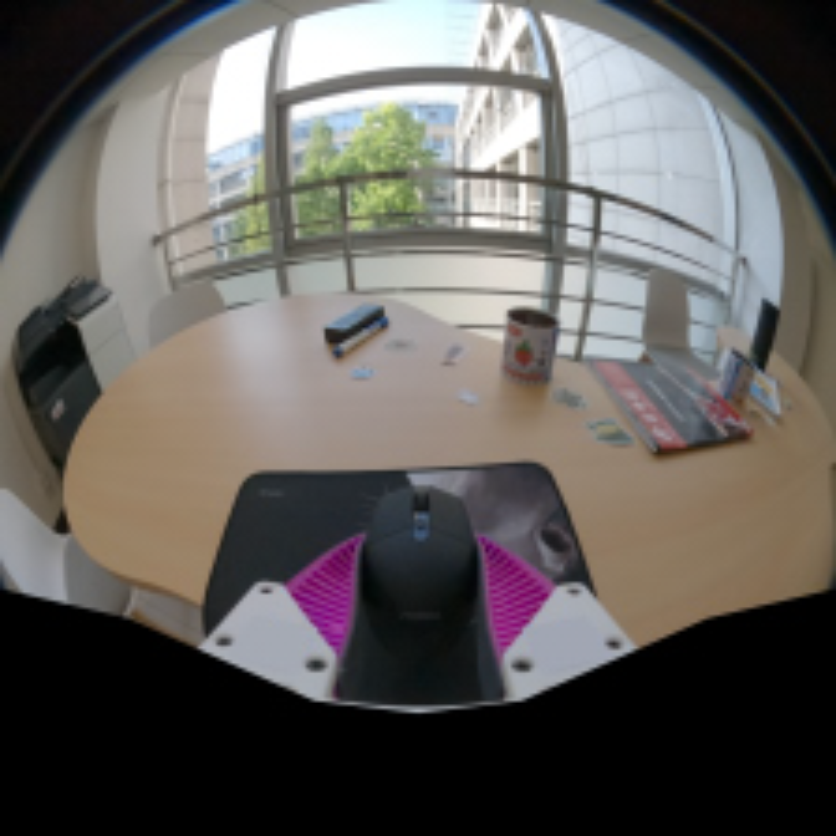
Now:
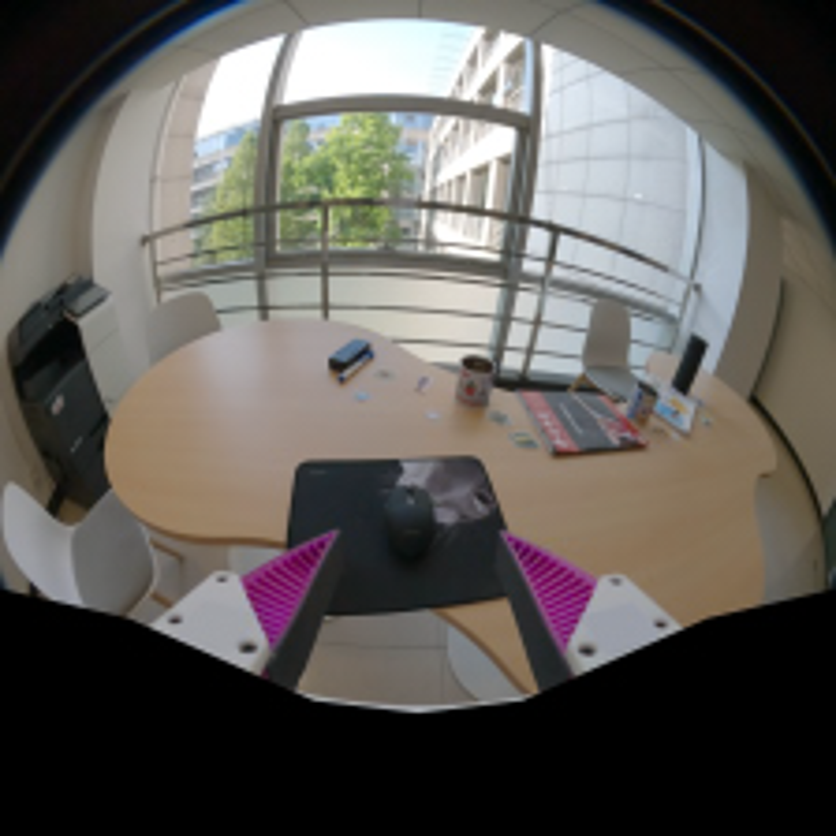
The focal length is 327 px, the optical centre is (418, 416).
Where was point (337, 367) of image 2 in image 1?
[335, 339]
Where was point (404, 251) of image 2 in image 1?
[436, 227]
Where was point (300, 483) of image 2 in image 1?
[239, 508]
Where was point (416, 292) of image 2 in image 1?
[452, 271]
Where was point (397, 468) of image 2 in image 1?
[402, 485]
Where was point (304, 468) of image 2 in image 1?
[253, 484]
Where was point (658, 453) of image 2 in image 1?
[762, 444]
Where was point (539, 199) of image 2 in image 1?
[575, 165]
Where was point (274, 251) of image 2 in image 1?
[293, 238]
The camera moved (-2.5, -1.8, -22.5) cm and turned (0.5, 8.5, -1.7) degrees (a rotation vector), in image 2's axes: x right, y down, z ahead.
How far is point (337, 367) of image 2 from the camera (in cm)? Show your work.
Same point in image 1: (335, 339)
Lens distortion: small
Corrected for the turn = (335, 339) rotated by (-0.5, -8.5, 1.7) degrees = (284, 335)
Parallax in x = 284 - 337 = -53 px
Pixels from centre = 284 - 418 = -134 px
Depth = (focal length * move right - pixels from centre * move ahead) / parallax = (327 * (-2.5) - (-134) * (-22.5)) / (-53) = (-817.5 - 3015) / (-53) = -3832.5 / (-53) = 72.3 cm
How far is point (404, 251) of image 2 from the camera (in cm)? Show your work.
Same point in image 1: (436, 227)
Lens distortion: too large to triangulate
Estimated depth ≈ 170.4 cm
